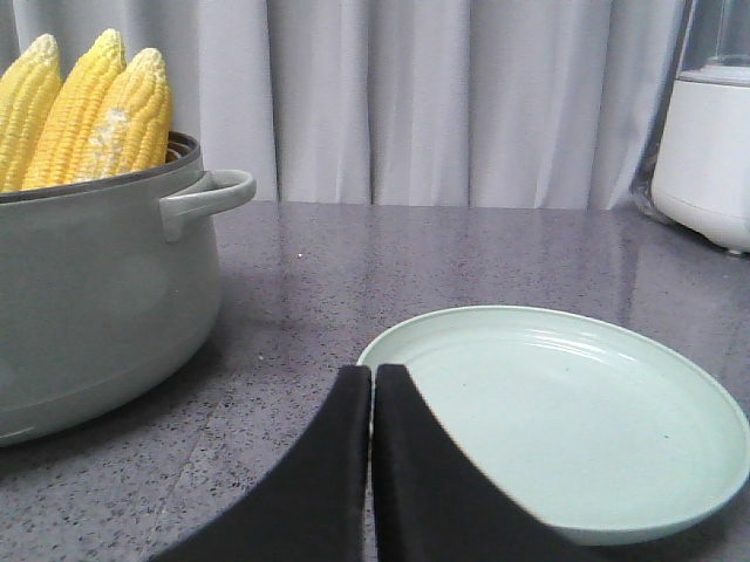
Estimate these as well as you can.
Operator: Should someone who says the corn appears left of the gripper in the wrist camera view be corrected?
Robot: no
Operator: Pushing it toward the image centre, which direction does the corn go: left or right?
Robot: right
